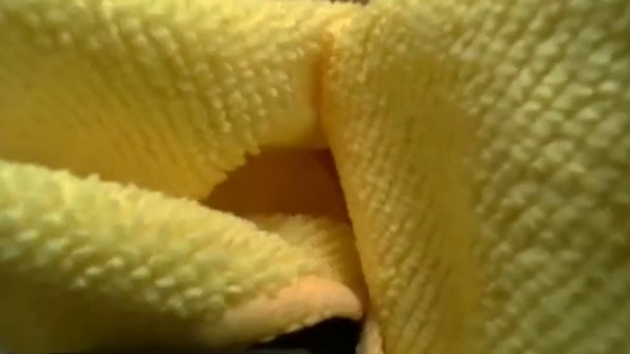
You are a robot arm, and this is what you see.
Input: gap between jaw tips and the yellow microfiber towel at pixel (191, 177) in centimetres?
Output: 5.5
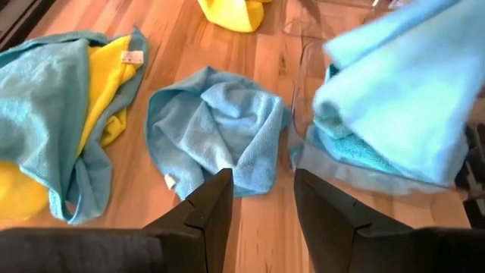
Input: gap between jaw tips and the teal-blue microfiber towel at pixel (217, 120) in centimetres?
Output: 25.7
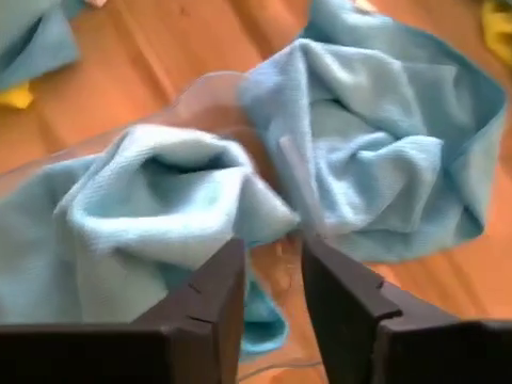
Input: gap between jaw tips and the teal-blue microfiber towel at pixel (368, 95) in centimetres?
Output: 21.7
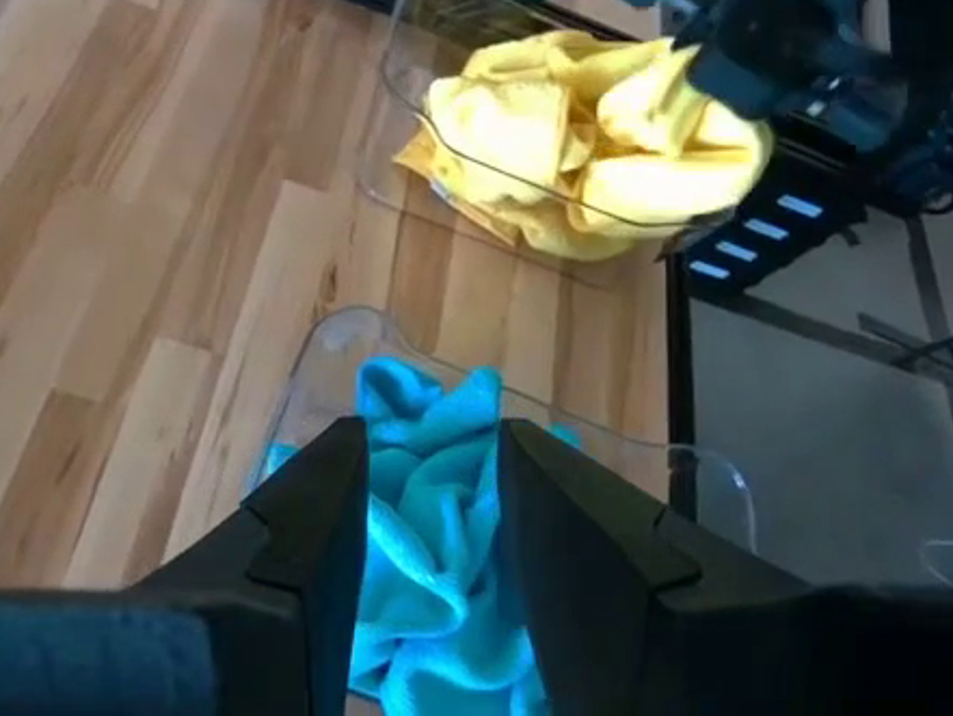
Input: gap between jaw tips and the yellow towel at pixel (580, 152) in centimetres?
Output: 41.4
